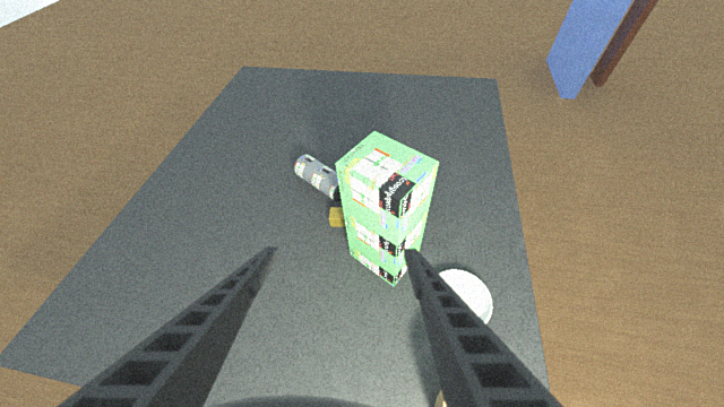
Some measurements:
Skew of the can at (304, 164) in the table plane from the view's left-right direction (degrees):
41
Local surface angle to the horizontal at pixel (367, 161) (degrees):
0
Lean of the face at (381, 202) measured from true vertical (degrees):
0
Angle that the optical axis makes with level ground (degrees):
52
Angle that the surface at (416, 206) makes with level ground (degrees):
90
